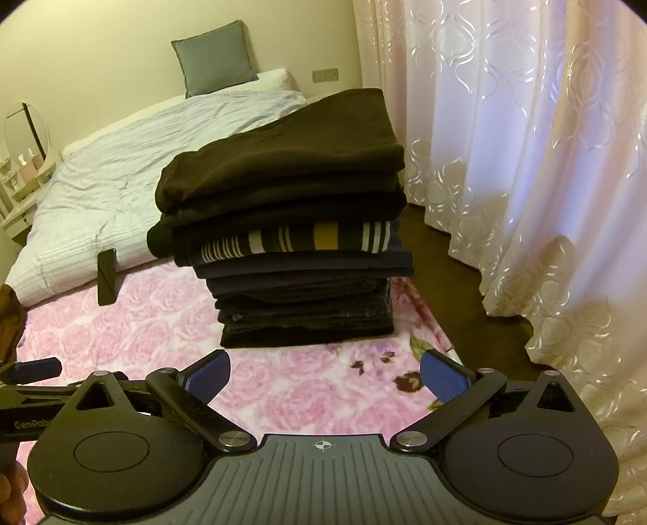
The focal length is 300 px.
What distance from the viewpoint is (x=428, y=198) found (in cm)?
137.9

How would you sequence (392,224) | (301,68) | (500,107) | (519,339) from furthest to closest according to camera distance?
(301,68)
(519,339)
(500,107)
(392,224)

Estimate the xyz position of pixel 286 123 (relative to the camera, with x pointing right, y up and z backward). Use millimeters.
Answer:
(-58, 265, -476)

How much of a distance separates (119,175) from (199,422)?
136.3 cm

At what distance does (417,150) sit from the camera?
1.339 metres

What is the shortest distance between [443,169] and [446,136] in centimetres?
16.2

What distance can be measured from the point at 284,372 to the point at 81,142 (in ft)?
5.974

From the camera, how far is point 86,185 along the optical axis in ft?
3.329

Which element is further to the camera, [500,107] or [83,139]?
[83,139]

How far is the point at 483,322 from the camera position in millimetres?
1132

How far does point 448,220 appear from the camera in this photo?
1350 millimetres

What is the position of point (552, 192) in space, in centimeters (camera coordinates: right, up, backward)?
(66.2, 23.8, -65.1)

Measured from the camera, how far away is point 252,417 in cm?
53.2

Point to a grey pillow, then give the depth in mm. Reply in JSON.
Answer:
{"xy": [214, 57], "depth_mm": 1192}

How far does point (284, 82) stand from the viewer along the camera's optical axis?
1.380m

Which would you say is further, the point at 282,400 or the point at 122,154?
the point at 122,154

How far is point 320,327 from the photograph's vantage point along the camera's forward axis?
0.603 m

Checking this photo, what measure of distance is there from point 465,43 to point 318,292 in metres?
1.028
